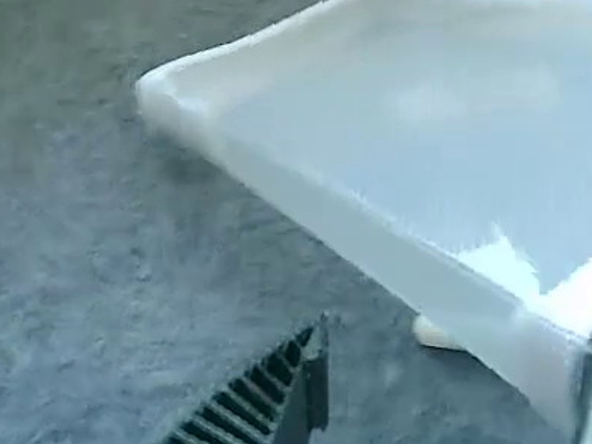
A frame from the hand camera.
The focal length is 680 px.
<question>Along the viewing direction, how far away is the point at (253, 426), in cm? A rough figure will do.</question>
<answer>11</answer>
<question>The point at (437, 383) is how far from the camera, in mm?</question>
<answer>231</answer>
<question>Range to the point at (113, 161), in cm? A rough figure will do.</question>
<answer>34</answer>
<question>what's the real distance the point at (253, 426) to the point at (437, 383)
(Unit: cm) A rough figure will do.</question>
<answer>14</answer>
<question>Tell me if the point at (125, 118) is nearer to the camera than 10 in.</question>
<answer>No</answer>
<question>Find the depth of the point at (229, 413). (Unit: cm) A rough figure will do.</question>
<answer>11</answer>
